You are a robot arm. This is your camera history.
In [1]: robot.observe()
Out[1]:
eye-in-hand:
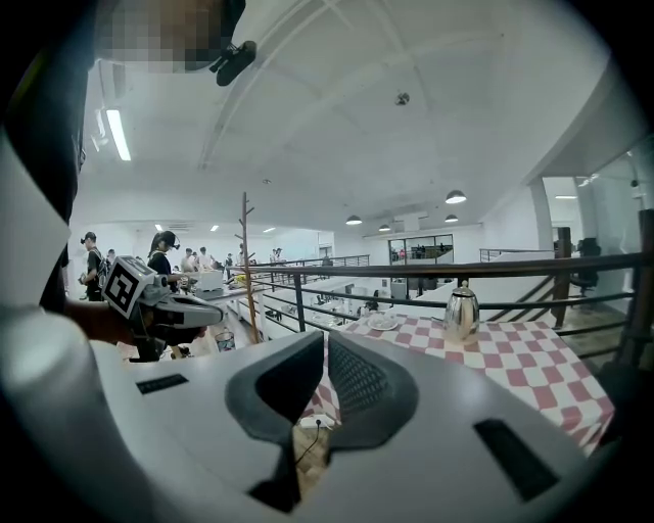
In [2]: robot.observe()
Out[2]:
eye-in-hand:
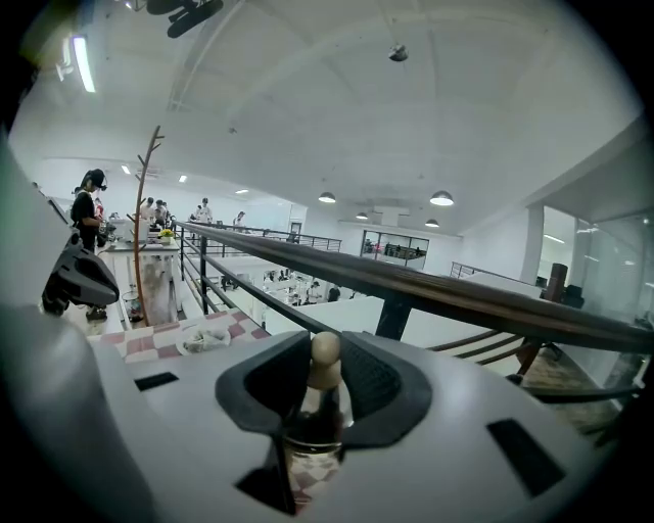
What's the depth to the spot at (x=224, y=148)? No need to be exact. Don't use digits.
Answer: Two hundred ninety-seven centimetres.
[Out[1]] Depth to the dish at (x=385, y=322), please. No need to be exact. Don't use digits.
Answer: Seventy-four centimetres.
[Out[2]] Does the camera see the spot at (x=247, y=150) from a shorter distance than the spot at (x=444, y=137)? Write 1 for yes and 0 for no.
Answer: 0
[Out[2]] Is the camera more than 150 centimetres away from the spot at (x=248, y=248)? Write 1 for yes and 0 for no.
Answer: 0
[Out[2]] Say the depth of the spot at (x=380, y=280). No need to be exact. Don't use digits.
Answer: Thirty-two centimetres.
